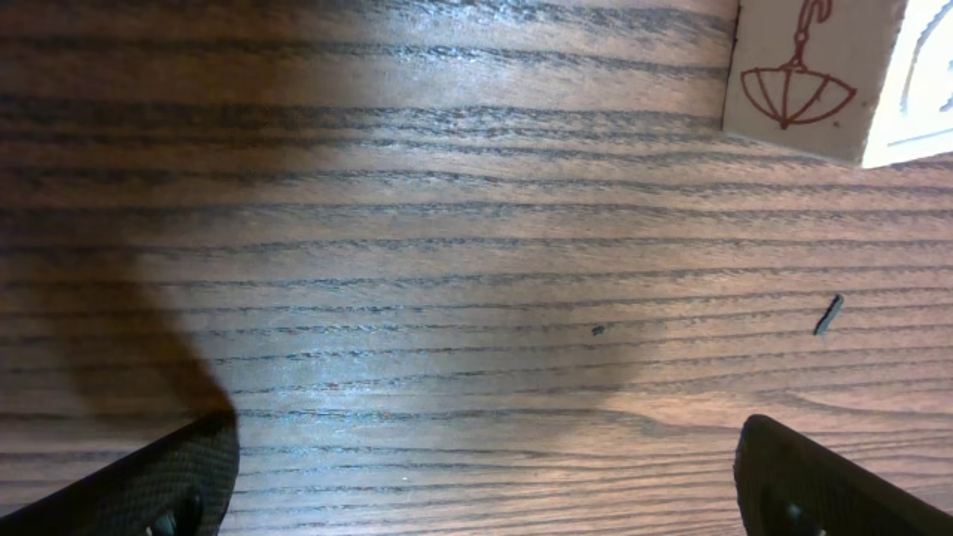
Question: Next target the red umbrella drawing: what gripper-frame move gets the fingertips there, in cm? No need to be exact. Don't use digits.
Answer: right: five centimetres, up: six centimetres, forward: two centimetres

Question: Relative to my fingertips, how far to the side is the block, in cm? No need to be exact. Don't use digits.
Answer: right: six centimetres

